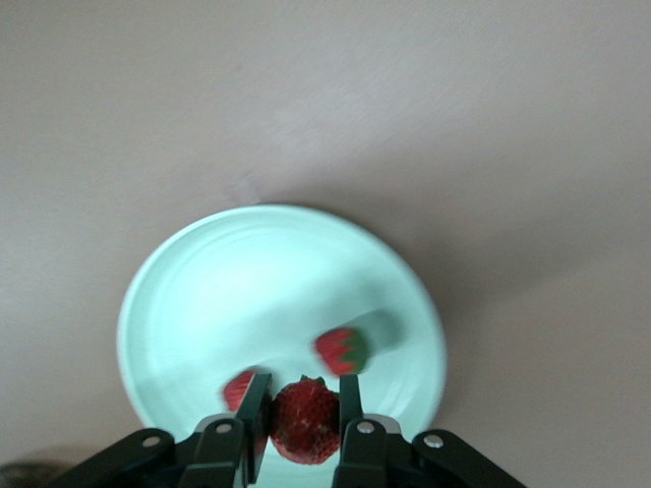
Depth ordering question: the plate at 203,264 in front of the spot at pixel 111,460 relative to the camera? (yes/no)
No
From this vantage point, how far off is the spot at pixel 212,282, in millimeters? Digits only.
249
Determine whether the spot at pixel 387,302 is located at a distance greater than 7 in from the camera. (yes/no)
Yes
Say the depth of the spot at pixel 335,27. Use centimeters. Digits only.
21.6
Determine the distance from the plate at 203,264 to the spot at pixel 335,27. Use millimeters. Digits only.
157
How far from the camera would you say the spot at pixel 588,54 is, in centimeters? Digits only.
20.9
